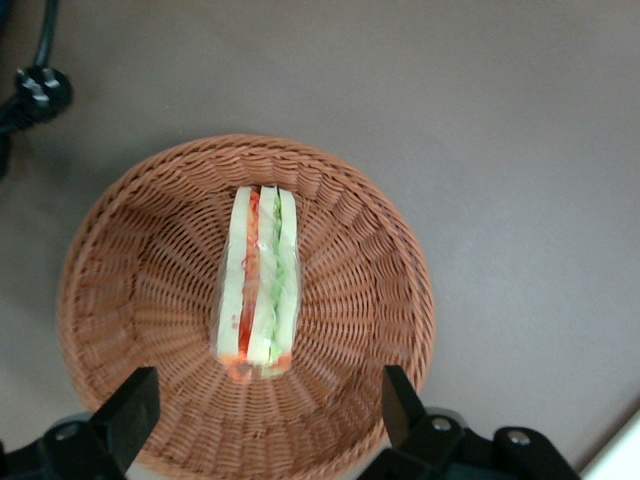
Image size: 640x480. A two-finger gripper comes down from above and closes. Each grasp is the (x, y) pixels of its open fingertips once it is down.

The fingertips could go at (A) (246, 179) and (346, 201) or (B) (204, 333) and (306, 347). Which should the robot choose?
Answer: B

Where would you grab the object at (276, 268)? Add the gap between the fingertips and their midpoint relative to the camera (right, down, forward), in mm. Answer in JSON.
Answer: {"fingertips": [[211, 316], [306, 327]], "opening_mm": 62, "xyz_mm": [-41, 50, 251]}

